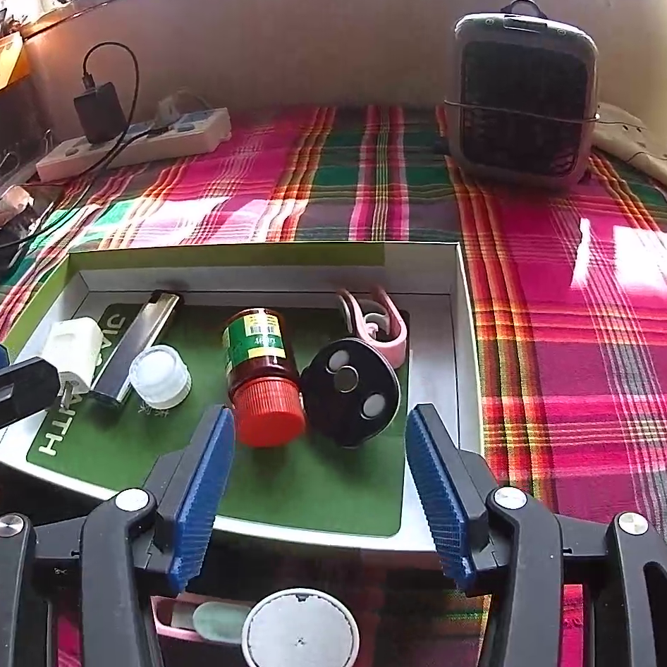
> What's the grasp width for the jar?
28 mm
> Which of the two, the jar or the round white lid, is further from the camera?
The jar
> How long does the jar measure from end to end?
62 mm
